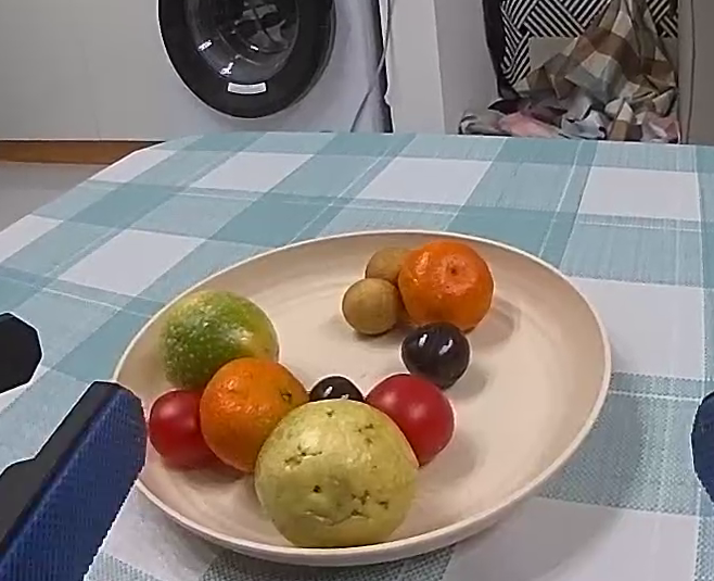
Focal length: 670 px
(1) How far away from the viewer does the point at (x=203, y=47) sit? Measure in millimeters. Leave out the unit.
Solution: 1521
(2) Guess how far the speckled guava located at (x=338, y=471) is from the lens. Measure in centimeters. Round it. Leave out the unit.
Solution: 18
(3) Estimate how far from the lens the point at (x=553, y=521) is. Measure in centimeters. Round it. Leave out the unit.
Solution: 20
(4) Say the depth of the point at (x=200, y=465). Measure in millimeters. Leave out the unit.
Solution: 234
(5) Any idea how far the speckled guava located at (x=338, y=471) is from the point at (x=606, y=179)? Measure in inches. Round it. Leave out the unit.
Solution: 13
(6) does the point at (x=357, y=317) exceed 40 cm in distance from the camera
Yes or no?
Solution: no
